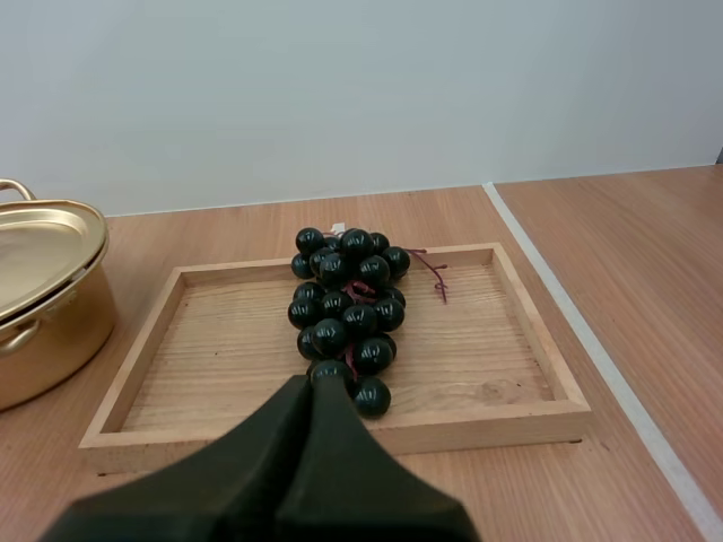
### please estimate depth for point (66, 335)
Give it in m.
approximately 0.275 metres

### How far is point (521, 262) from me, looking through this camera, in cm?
approximately 36.1 centimetres

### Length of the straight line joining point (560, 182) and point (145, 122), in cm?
approximately 43.3 centimetres

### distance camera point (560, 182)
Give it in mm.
approximately 474 millimetres

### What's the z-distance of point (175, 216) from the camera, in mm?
approximately 473 millimetres

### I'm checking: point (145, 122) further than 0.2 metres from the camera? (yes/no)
yes

